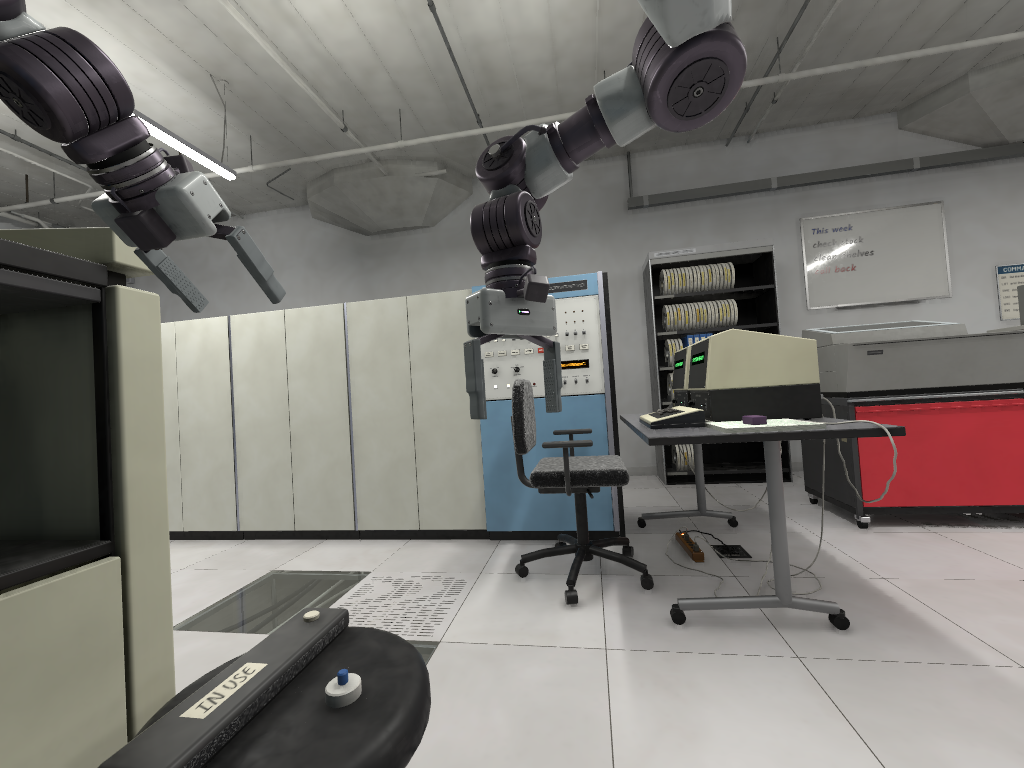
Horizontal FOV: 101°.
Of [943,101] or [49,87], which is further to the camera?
[943,101]

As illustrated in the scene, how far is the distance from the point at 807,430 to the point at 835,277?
3.618 metres

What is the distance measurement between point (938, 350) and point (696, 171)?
9.235 feet

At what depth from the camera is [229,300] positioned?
5.289 meters

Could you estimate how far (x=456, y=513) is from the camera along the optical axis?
268.9 cm

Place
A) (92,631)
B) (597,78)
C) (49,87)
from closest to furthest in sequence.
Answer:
(49,87), (92,631), (597,78)

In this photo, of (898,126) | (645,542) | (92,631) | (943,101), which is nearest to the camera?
(92,631)

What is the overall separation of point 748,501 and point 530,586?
2.064 metres

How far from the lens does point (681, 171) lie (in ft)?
14.265

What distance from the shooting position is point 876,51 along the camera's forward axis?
324.3cm

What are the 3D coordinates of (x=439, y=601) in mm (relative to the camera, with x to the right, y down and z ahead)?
(-326, 979, 1914)

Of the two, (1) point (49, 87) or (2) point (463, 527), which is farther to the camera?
(2) point (463, 527)

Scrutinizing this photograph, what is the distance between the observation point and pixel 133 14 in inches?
101.29

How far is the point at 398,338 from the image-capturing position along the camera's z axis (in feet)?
9.114

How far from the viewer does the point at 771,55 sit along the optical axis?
3.217 m

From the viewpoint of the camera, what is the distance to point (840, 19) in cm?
293.0

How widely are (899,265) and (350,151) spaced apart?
5.076m

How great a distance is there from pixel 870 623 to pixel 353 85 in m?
4.375

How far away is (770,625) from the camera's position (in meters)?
1.566

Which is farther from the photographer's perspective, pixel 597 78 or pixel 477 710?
pixel 597 78

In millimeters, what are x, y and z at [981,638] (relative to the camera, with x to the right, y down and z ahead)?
(1563, 847, 1415)

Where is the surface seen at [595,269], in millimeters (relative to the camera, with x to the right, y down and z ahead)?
(882, -1209, 4488)

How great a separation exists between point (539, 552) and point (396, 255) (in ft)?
12.825
